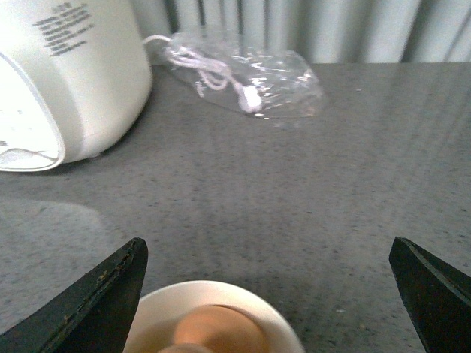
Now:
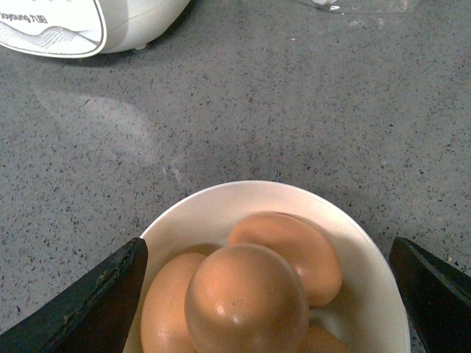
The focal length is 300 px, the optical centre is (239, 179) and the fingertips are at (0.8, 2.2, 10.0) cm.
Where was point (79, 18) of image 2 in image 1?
[38, 141]
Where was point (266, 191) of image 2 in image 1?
[205, 288]
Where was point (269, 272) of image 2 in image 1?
out of view
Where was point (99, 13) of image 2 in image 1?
[57, 137]
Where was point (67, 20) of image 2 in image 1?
[27, 143]
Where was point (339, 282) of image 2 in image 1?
out of view
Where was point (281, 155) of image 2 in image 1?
[221, 247]
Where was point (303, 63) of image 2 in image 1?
[237, 163]
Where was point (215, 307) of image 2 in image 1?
out of view
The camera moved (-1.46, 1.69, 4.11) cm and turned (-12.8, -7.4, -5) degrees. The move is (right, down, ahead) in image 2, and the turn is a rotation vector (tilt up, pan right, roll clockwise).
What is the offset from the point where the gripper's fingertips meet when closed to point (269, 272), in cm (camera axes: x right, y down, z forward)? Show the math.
Same point in image 1: out of view, so can't triangulate
Estimated depth: about 9.1 cm
Right of the camera = (x - centre x) * depth / focal length = (269 - 239) * 9.1 / 300 = 0.9 cm
Down from the camera = (y - centre y) * depth / focal length = (272 - 179) * 9.1 / 300 = 2.8 cm
Offset = (right, down, depth) - fingertips = (0.9, 2.8, 9.1) - (0.8, 2.2, 10.0) = (0.1, 0.6, -0.9) cm
If I closed now, would that point be between the fingertips? yes
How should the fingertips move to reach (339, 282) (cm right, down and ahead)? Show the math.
Same point in image 1: out of view, so can't triangulate
Estimated depth: about 12.8 cm
Right of the camera = (x - centre x) * depth / focal length = (339 - 239) * 12.8 / 300 = 4.3 cm
Down from the camera = (y - centre y) * depth / focal length = (282 - 179) * 12.8 / 300 = 4.4 cm
Offset = (right, down, depth) - fingertips = (4.3, 4.4, 12.8) - (0.8, 2.2, 10.0) = (3.5, 2.2, 2.8) cm
If I closed now, would that point be between the fingertips? no
